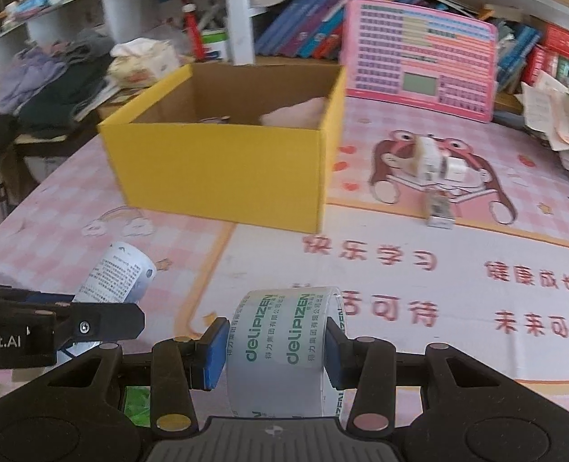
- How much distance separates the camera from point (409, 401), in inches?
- About 8.4 in
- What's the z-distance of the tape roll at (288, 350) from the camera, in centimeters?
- About 12.1 cm
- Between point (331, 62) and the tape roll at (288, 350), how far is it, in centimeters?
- About 71.2 cm
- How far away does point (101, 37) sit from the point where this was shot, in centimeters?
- About 62.6 cm
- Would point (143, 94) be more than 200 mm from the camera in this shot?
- Yep
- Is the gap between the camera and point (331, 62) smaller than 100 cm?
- Yep
